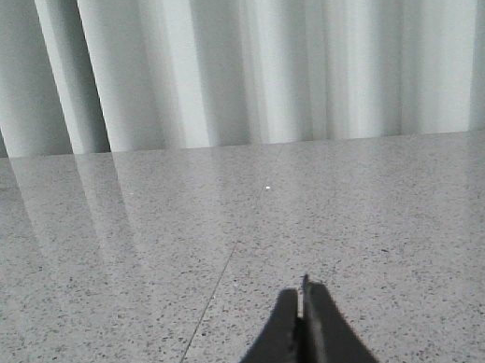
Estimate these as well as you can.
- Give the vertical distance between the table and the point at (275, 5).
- 19.2 cm.
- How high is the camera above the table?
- 17.5 cm.
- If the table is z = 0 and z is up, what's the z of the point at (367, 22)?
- 16.1 cm.
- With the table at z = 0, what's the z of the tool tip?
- 10.3 cm.
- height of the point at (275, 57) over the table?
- 12.5 cm.
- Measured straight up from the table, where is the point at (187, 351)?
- 0.0 cm.
